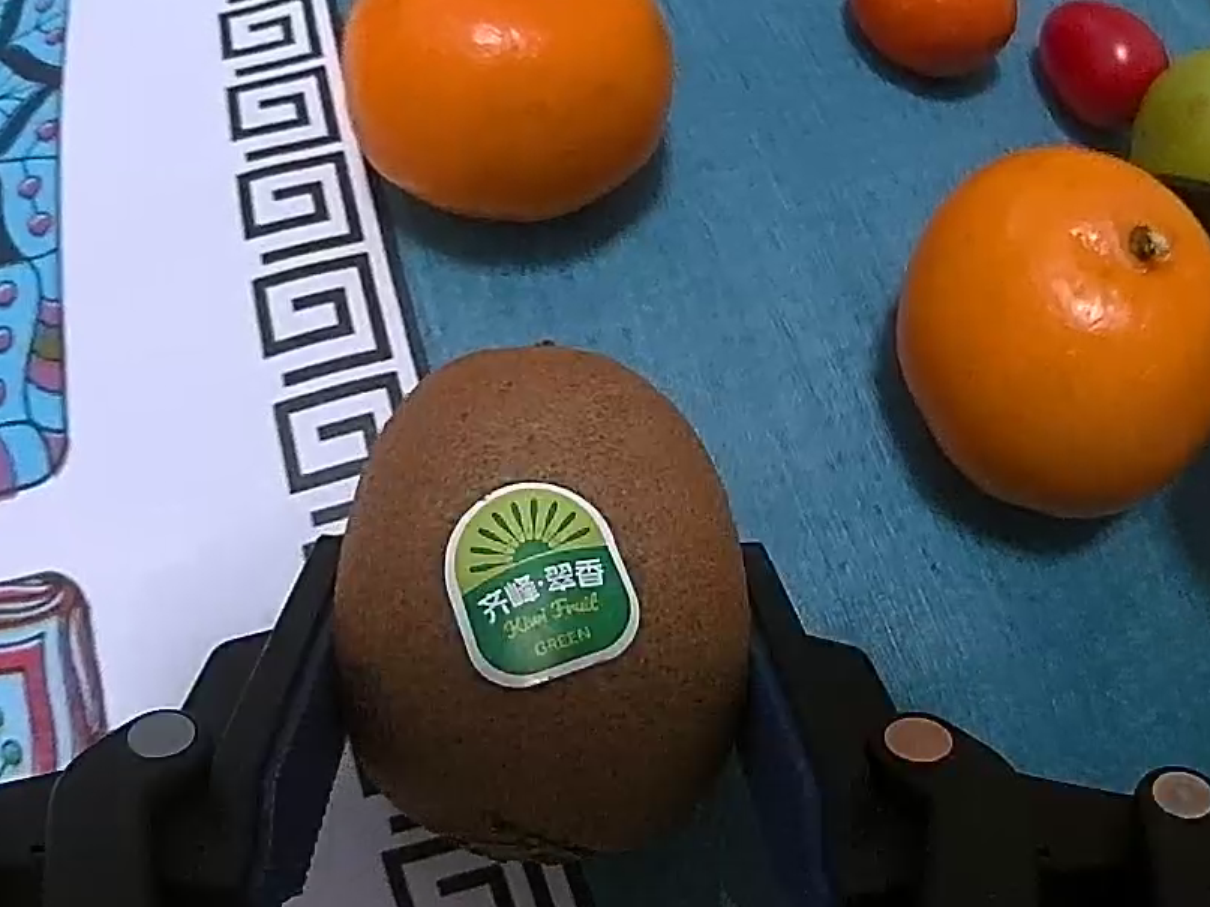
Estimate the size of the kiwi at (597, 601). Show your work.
Actual size ~ 4.5 cm
Edge pixels: (335, 601), (747, 601)
Size in pixels = 747 - 335 = 412 px
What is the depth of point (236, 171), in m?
0.173
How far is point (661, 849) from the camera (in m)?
0.119
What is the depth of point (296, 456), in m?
0.147
